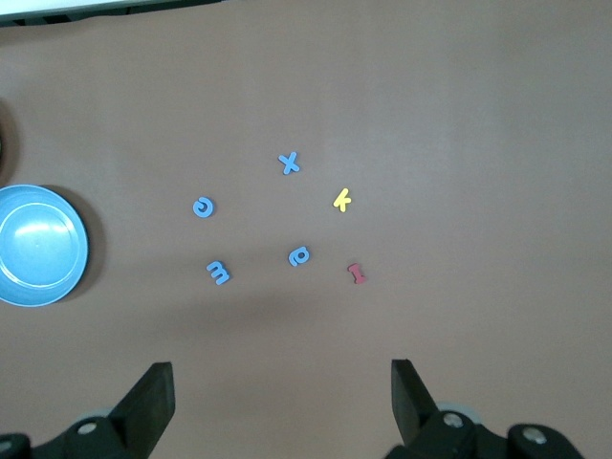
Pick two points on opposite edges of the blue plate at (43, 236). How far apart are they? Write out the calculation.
Real size ≈ 19.3 cm
Edge pixels: (43, 187), (43, 305)
Apparent size = 305 - 187 = 118 px
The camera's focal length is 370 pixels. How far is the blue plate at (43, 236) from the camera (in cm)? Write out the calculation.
Depth = focal length · real size / apparent size = 370 · 19.3 / 118 = 60.5 cm
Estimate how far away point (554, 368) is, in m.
0.595
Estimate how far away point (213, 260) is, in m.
0.606
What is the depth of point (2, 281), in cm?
60.9
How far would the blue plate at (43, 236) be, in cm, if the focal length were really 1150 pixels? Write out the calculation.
Depth = focal length · real size / apparent size = 1150 · 19.3 / 118 = 188.1 cm
